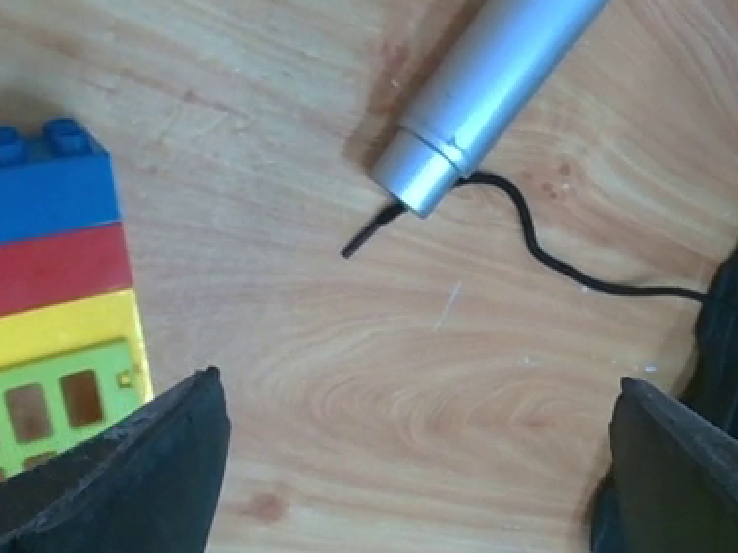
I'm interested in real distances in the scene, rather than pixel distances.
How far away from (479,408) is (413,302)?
6.6cm

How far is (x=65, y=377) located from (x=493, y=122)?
15.3 cm

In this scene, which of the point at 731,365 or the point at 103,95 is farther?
the point at 731,365

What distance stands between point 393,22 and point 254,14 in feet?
0.158

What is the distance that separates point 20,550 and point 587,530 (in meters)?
0.394

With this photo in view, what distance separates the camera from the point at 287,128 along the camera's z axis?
27.9 cm

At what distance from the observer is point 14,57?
23.7 cm

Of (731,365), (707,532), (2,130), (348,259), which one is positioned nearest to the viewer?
(707,532)

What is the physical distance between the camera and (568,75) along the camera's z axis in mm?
323

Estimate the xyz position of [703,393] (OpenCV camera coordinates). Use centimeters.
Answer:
(16.4, 5.7, 40.4)

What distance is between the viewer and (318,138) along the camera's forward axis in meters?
0.286

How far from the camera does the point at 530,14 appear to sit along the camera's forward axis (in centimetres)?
27.3

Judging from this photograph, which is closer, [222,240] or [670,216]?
[222,240]

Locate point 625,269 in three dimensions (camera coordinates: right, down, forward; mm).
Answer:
(115, -3, 375)

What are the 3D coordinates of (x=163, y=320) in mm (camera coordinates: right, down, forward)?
(-67, 15, 283)

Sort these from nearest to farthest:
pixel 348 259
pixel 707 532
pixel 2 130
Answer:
1. pixel 707 532
2. pixel 2 130
3. pixel 348 259

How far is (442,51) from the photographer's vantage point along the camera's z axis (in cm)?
29.5

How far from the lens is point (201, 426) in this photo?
0.135m

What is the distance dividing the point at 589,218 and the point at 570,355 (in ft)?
0.212

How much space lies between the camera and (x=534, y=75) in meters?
0.280

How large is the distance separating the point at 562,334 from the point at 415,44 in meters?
0.149

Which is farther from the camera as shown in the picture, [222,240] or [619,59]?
[619,59]

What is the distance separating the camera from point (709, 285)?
0.405 metres
